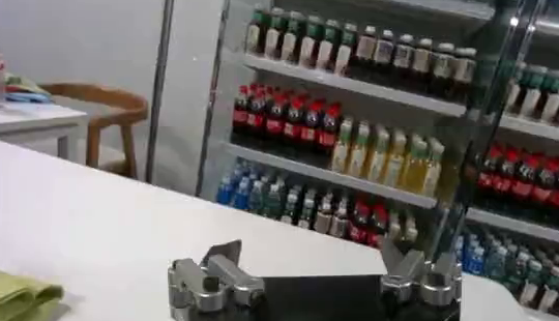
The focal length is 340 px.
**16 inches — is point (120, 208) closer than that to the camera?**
no

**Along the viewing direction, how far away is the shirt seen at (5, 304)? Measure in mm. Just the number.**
335

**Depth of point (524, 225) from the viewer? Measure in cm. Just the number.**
119.3

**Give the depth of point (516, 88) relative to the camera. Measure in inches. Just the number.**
46.6

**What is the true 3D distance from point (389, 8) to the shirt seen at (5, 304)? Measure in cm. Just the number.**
146.4

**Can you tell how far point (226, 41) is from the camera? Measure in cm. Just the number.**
128.0

